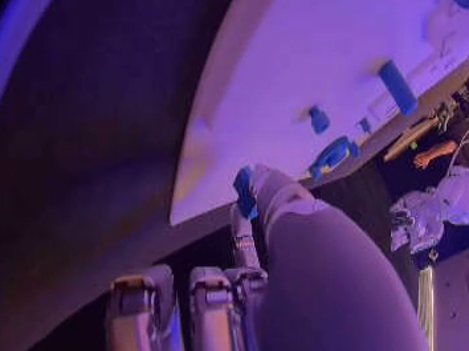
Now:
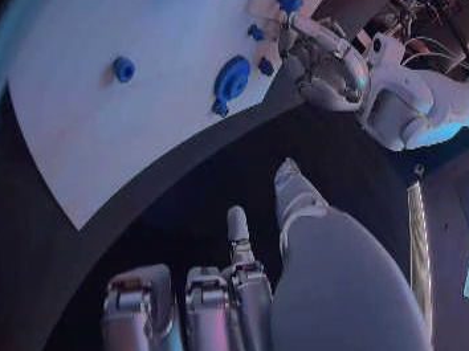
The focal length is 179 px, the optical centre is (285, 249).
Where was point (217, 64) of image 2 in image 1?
[333, 137]
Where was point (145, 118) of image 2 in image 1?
[278, 158]
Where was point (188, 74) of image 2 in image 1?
[318, 138]
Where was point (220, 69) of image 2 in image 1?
[331, 141]
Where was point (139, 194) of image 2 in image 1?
[223, 215]
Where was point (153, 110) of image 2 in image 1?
[285, 154]
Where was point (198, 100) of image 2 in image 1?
[307, 158]
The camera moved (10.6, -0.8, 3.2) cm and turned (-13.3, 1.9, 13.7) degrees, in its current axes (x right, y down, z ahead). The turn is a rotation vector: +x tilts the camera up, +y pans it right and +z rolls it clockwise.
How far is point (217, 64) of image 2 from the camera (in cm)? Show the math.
In image 1: (333, 137)
Lens distortion: too large to triangulate
Depth by eye: about 16.4 cm
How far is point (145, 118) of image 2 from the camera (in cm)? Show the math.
In image 1: (278, 158)
Lens distortion: too large to triangulate
Depth by eye: about 12.9 cm
